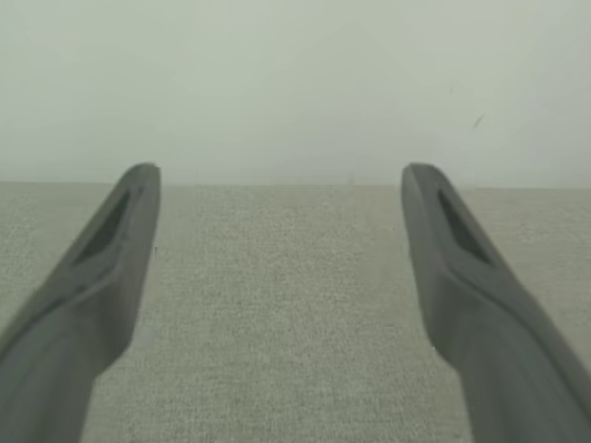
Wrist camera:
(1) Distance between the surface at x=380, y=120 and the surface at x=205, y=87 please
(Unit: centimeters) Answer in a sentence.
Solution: It comes to 16.1cm.
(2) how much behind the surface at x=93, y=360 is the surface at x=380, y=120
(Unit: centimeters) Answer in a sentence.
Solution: The surface at x=380, y=120 is farther by 46.6cm.
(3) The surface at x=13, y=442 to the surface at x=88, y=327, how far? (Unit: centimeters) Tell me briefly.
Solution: Looks like 1.8cm.
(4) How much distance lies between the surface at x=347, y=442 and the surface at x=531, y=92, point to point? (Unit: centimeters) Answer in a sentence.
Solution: I'd say 43.0cm.
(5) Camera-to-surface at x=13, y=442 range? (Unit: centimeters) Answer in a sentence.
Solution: It's roughly 6.2cm from the lens.
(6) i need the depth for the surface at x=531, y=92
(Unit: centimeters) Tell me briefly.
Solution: 55.4cm, roughly.
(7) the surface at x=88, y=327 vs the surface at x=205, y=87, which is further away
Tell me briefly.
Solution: Probably the surface at x=205, y=87.
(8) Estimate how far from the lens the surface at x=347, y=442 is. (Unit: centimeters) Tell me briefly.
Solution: Around 23.0cm.
